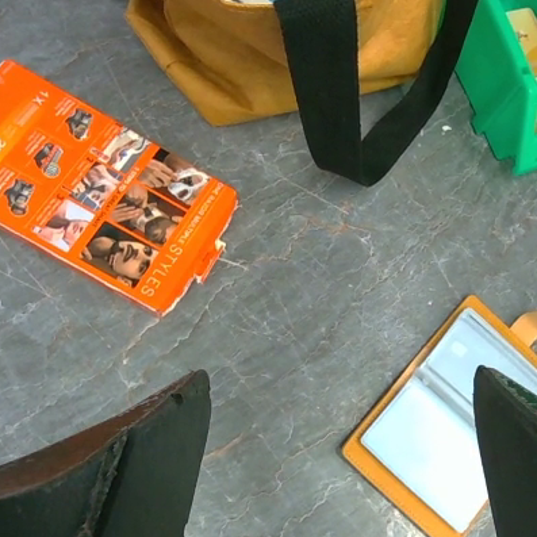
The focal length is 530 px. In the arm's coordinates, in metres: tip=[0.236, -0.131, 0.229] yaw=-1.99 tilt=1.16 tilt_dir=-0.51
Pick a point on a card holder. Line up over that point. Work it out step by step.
Card holder: pixel (413, 455)
Spot straight below the gripper: (272, 434)
Gap right in the image ≈ 0.096 m
Gap up in the image ≈ -0.013 m
Image right, in the arm's axes = (cos(yaw), sin(yaw)) = (cos(-1.99), sin(-1.99)) = (-0.407, -0.913)
Image up, in the arm's axes = (-sin(yaw), cos(yaw)) = (0.913, -0.407)
Move = gap right · image right + gap up · image up = 0.096 · (-0.407, -0.913) + (-0.013) · (0.913, -0.407) = (-0.051, -0.082) m
New position = tip + move = (0.236, -0.131) + (-0.051, -0.082) = (0.185, -0.213) m
Distance to move = √((-0.051)² + (-0.082)²) = 0.097 m
Already lined up (within 0.02 m)? 0.097 ≥ 0.02, so no
